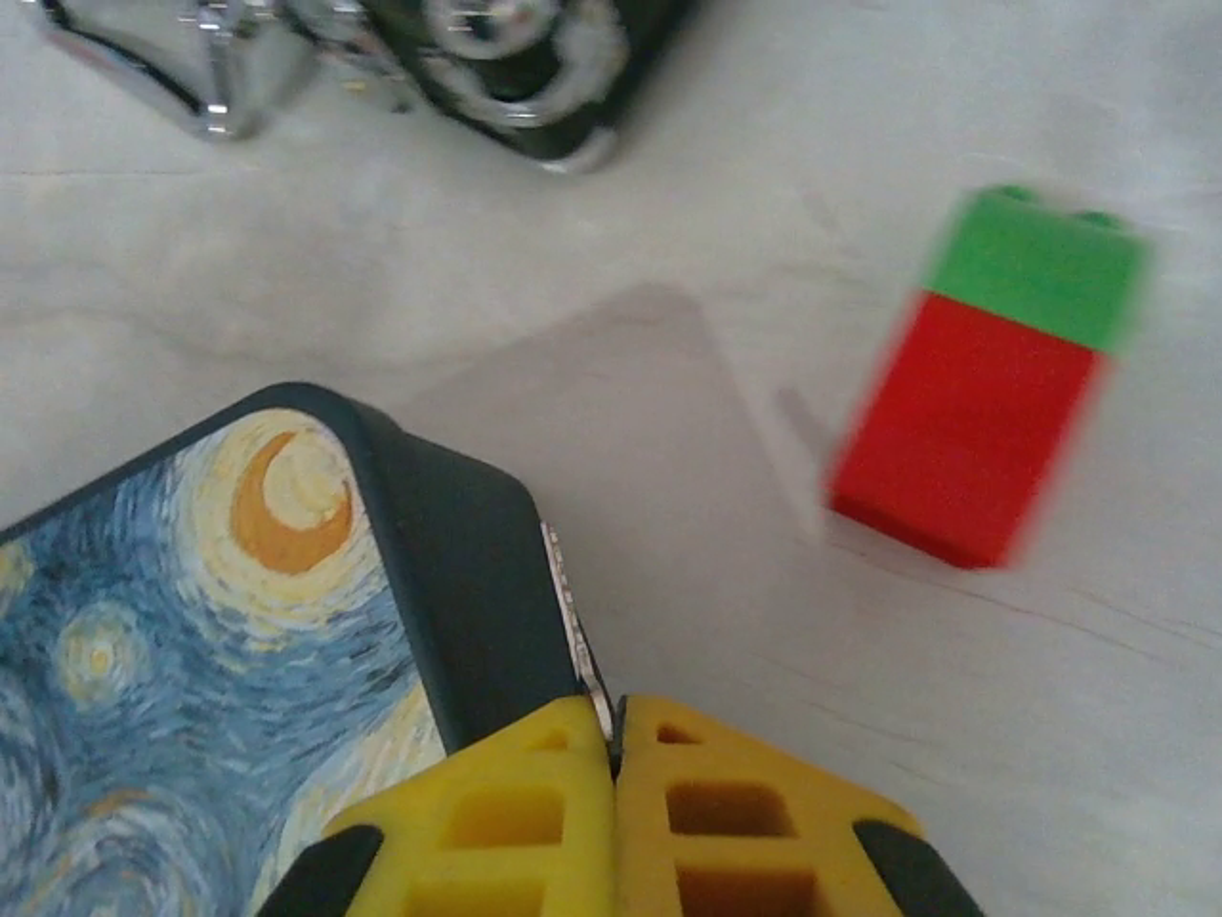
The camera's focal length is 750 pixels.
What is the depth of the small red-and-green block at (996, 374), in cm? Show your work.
Physical size: about 2.9 cm
Opposite edges: (908, 330), (1075, 414)
Apparent size = sqrt((1075 - 908)^2 + (414 - 330)^2) = 187 px
Depth = focal length * physical size / apparent size = 750 * 2.9 / 187 = 11.6 cm
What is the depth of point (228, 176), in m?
0.215
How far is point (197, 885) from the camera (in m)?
0.097
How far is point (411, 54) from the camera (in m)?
0.150
